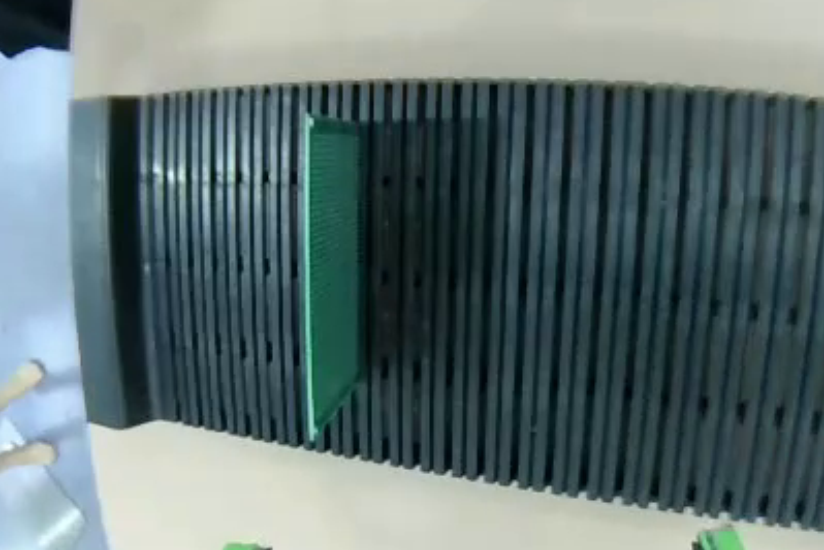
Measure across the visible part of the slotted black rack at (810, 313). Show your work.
True span ≈ 17.7 cm
Edges: (546, 488), (611, 86)
Span in the image = √((611 − 546)² + (488 − 86)²) = 407 px
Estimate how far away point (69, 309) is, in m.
1.628
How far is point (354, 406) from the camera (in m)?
0.354
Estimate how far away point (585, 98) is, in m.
0.285
